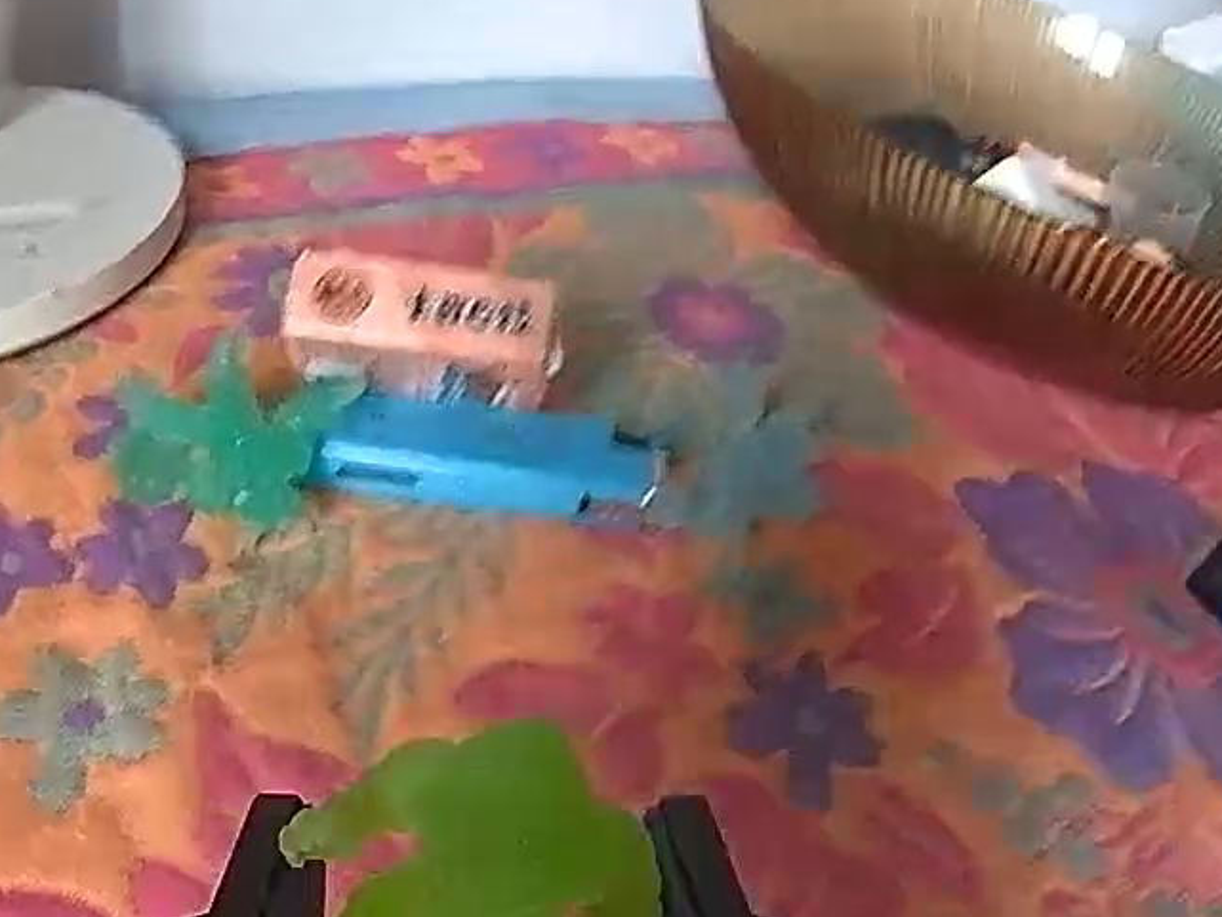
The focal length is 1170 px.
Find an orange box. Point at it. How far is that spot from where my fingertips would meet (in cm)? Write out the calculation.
Where the fingertips would meet: pixel (469, 834), depth ≈ 13.1 cm
Orange box: pixel (429, 315), depth ≈ 23.9 cm
Forward = object depth - fingertip depth = 23.9 - 13.1 = 10.8 cm
Right of the fingertips ≈ -0.8 cm
Down from the fingertips ≈ -7.9 cm
Distance = √(forward² + right² + down²) = √(10.8² + (-0.8)² + (-7.9)²) = 13.4 cm
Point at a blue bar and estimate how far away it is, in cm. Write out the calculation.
Pixel: (485, 452)
Edge pixels: (321, 435), (663, 481)
Size in pixels = √((663 - 321)² + (481 - 435)²) = 345 px
Actual size ≈ 7.4 cm
Depth = focal length × actual size / size in pixels = 1170 × 7.4 / 345 = 25.1 cm
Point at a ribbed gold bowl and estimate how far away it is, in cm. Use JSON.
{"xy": [1055, 248], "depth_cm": 24.3}
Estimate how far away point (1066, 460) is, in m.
0.292
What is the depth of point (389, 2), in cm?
43.5
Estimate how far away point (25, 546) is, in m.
0.227
